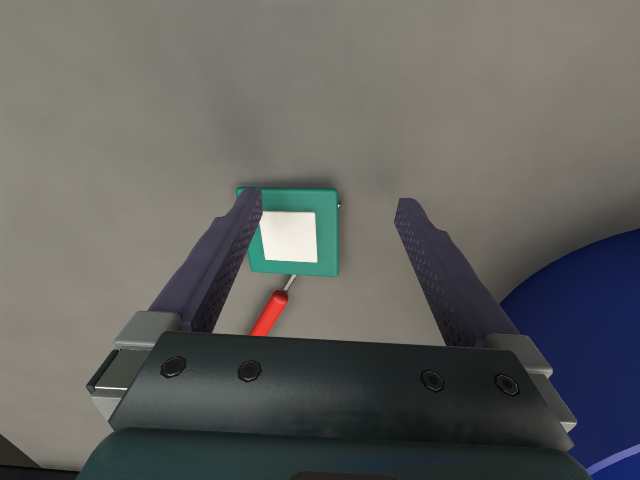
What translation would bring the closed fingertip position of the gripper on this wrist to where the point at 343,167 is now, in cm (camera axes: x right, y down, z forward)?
(1.0, -2.7, 1.3)

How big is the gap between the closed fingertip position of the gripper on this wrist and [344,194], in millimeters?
28

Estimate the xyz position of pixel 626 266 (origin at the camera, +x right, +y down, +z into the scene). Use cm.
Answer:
(19.5, 1.7, 17.6)

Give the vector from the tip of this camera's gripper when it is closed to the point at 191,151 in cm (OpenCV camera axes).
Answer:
(-8.9, -3.7, 1.3)

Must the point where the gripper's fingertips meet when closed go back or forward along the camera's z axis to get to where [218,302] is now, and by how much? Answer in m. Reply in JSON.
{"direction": "back", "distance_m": 0.068}

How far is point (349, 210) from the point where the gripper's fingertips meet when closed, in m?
0.03

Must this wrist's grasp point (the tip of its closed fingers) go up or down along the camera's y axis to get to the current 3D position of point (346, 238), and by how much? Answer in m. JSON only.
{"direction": "down", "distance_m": 0.019}

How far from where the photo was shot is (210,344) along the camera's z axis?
0.197ft

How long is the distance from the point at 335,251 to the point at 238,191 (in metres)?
0.08

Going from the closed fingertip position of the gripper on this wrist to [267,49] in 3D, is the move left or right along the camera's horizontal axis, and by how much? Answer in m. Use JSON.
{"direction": "left", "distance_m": 0.034}

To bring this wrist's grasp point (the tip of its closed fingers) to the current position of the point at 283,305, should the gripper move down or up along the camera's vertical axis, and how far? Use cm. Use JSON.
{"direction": "down", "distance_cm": 7.6}

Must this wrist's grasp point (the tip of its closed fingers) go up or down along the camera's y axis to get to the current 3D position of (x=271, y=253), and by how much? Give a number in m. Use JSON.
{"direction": "down", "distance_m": 0.030}

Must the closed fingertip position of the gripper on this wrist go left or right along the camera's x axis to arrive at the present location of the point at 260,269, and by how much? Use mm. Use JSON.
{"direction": "left", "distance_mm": 52}

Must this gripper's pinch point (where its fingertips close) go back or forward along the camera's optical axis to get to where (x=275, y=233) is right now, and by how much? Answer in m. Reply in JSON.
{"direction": "forward", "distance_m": 0.028}

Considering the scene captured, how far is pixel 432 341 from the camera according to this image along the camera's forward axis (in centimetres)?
26.6

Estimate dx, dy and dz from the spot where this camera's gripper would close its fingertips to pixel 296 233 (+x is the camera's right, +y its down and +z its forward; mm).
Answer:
(-22, 16, 25)

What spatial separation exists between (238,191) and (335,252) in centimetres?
7.9

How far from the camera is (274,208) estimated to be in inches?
7.40

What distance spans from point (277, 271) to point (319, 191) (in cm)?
7.4

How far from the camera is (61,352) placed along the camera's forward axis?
30.8cm
